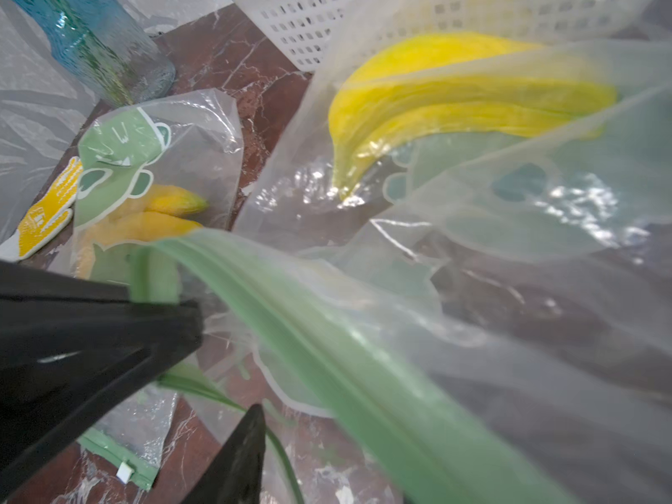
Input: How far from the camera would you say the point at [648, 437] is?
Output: 0.121 m.
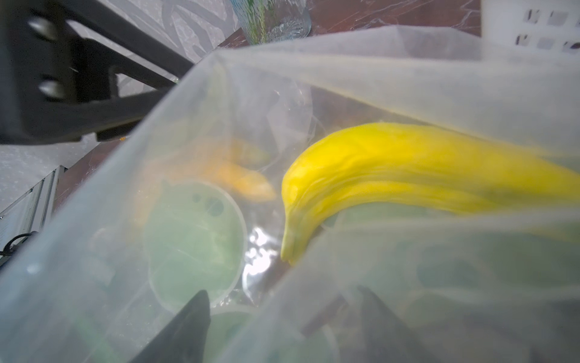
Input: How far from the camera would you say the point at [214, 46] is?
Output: 0.564 m.
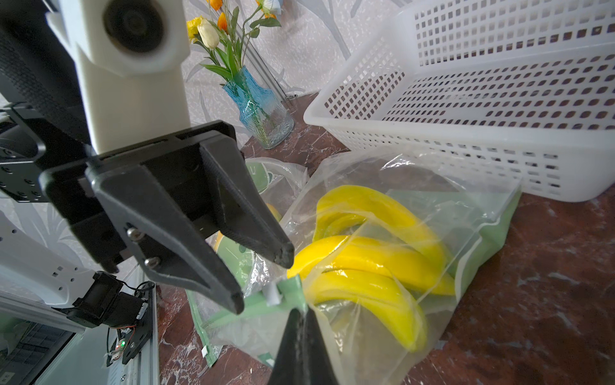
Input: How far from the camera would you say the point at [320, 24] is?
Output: 0.557 m.
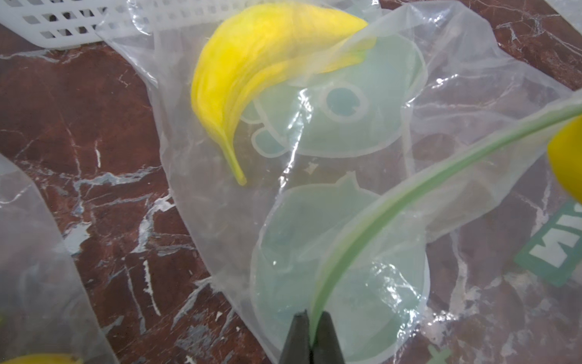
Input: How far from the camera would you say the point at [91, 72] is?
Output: 0.215 m.
